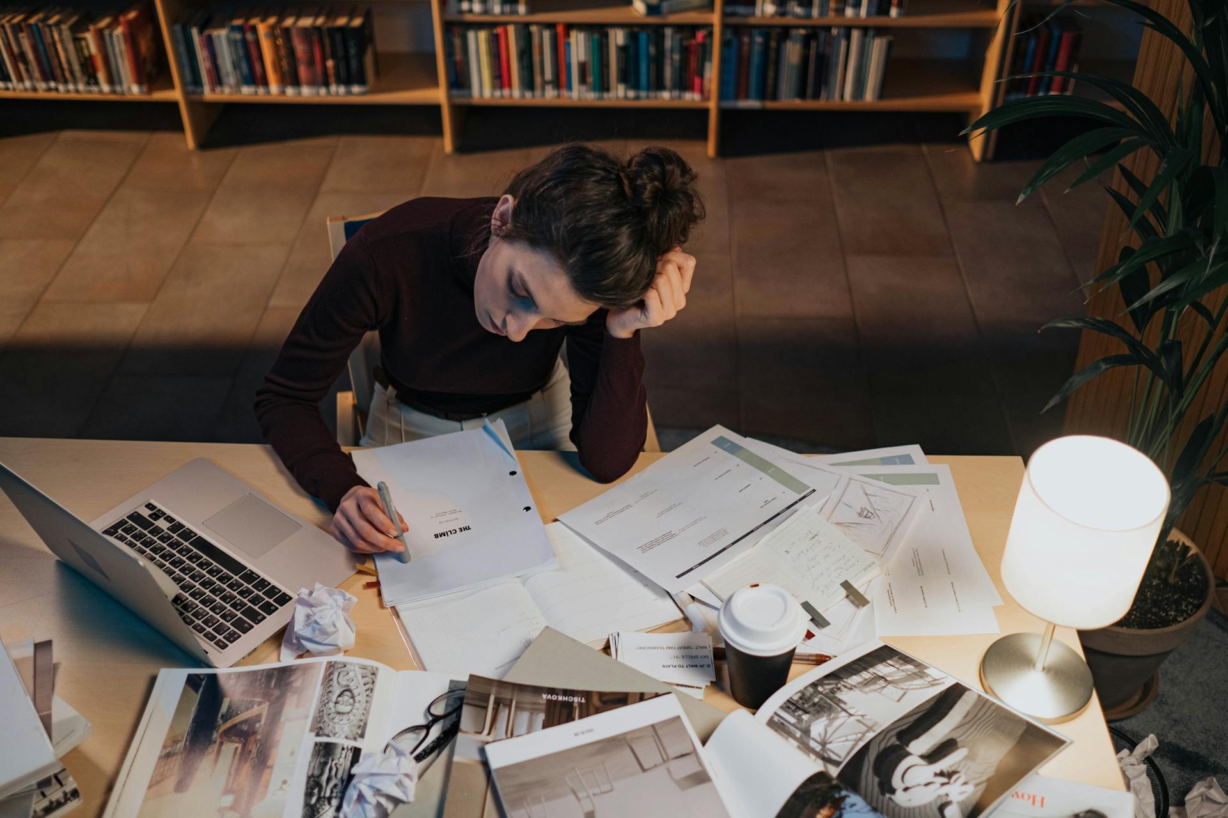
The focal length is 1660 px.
Depth to the handwritten notes page at <799, 562>, please. Measure in feet. 6.9 ft.
quick q: the printed document at <691, 509> farther from cam than the table lamp? Return a boolean. True
How far are the table lamp at <1072, 565> and the plant pot at <1137, 652> from each other in feet? 2.5 ft.
I'd like the distance from the camera to the plant pot. Measure in feet. 8.3 ft.
